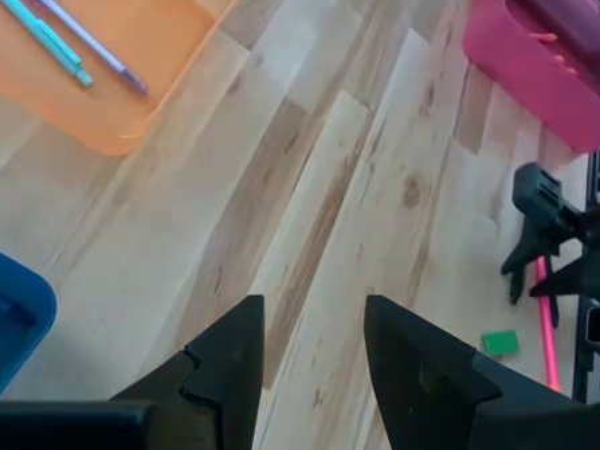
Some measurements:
**After the pink pen at x=132, y=77 and the blue pen at x=39, y=28 trade places, the pink pen at x=132, y=77 ends up on which side of where it started in the image, right or left? Answer in JSON.**
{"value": "left"}

**Is the gripper's horizontal pixel coordinate larger or smaller than the blue pen at x=39, y=28's, when x is measured from the right edge of the camera image? Answer in JSON.**
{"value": "smaller"}

**Would you need to subtract from the orange bin at x=155, y=30's x-coordinate to reach the centre's x? Answer in JSON.**
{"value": "no"}

**To move the orange bin at x=155, y=30 away from the middle of the image, do I slide it left or right? Answer in JSON.**
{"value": "left"}

**Which side of the green eraser at x=498, y=340 is the pink pen at x=132, y=77 on, left or right? Answer in JSON.**
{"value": "left"}

